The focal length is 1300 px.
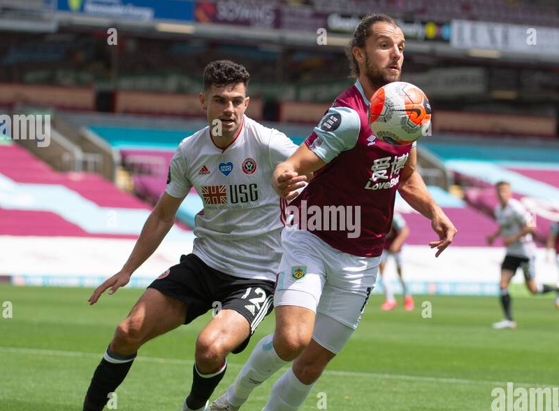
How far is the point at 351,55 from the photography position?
758 centimetres

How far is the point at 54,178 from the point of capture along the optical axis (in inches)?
1565

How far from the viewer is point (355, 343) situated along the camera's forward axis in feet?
59.5

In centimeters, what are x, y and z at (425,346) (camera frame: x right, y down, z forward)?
(200, 192, 1776)

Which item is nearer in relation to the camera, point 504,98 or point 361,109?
point 361,109

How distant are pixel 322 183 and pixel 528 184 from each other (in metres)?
39.9

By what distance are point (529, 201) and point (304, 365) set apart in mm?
37626

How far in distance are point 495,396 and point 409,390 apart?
925 mm

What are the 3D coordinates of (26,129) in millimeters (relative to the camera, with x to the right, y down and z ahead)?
(-8282, -2469, 43228)

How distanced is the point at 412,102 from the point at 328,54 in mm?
43851

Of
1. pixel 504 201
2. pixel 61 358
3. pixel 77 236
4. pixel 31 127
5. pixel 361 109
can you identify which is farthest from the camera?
pixel 31 127

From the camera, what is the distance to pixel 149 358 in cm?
1554

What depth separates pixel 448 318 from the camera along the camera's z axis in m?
23.9

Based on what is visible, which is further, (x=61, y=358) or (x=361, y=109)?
(x=61, y=358)

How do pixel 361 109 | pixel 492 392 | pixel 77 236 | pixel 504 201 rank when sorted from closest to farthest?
pixel 361 109
pixel 492 392
pixel 504 201
pixel 77 236

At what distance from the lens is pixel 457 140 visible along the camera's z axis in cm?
5061

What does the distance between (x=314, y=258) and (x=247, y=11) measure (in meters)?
38.9

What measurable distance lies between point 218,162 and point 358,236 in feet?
4.23

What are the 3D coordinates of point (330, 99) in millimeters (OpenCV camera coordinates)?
(1995, -4089, 50735)

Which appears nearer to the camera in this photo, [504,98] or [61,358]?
[61,358]

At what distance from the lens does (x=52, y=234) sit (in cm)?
3540

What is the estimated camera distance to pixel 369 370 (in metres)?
14.5

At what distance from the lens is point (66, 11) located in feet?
140
